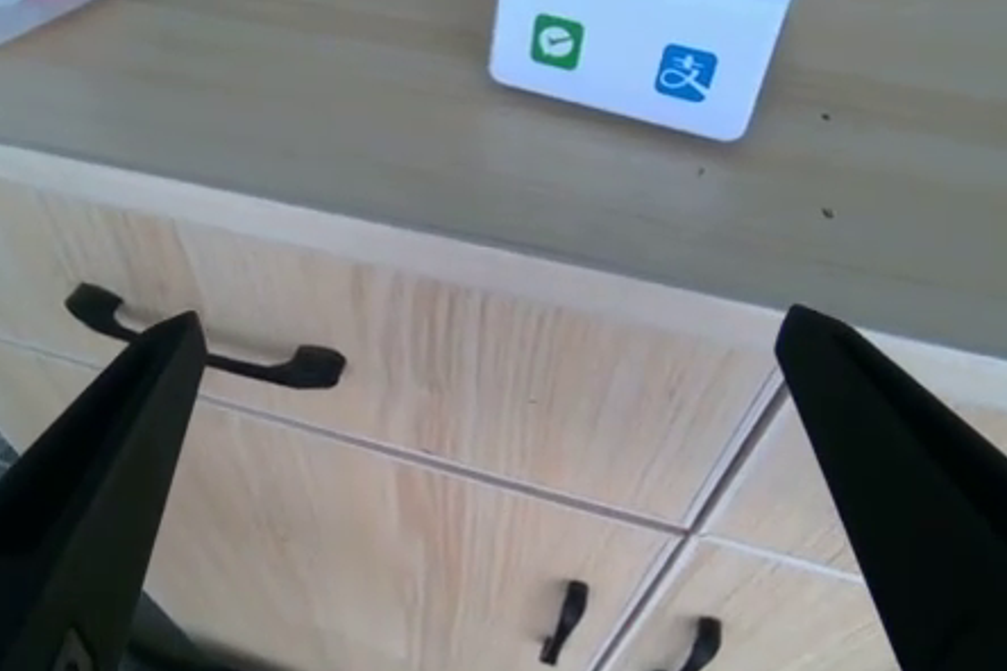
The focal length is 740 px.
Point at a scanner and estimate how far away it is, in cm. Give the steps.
Position in the image: (642, 39)
Endpoints: (491, 49), (774, 49)
Span in the image = 774 - 491 = 283 px
Real span ~ 9.3 cm
Depth = focal length * real span / span in the image = 740 * 9.3 / 283 = 24.3 cm
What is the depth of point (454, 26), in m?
0.297
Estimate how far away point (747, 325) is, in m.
0.230
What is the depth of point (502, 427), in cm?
31.3
